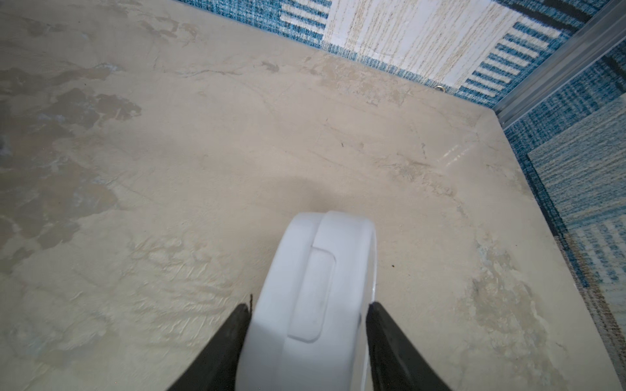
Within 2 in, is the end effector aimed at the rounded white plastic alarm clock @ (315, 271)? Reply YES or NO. YES.
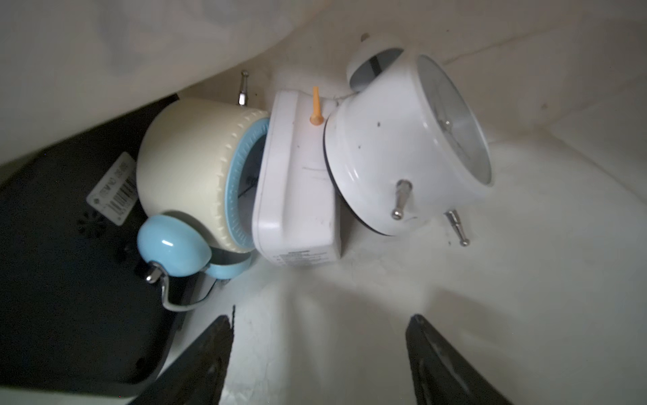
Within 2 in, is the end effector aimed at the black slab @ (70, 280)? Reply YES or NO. NO.
